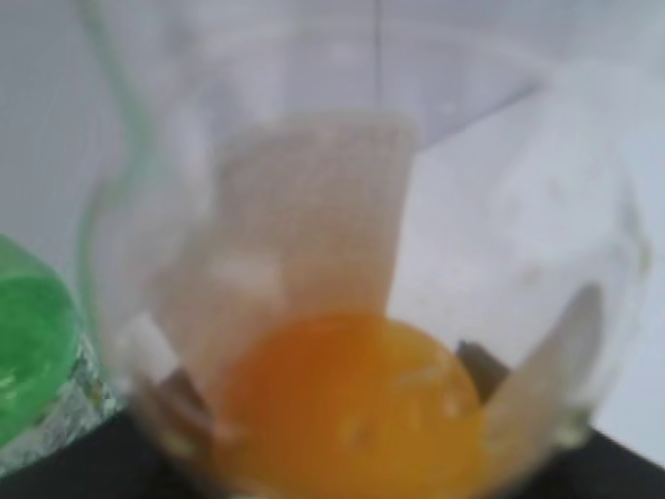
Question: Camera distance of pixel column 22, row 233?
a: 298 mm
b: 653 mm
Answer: a: 298 mm

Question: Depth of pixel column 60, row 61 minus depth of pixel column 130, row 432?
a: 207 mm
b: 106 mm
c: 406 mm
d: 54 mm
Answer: a: 207 mm

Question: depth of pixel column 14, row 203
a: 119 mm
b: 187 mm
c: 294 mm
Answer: c: 294 mm

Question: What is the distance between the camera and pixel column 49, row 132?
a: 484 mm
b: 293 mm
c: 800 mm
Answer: b: 293 mm

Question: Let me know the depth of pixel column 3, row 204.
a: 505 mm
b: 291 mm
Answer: b: 291 mm

